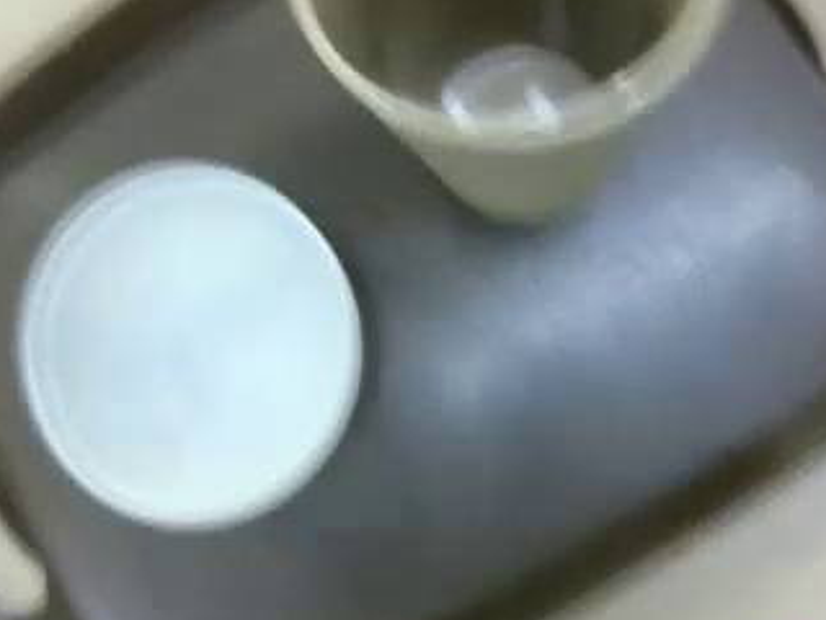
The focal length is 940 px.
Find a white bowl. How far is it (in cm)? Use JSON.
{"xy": [187, 342], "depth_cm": 31.2}
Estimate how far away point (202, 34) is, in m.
0.331
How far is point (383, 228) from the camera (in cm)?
33.0
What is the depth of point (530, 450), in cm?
32.7
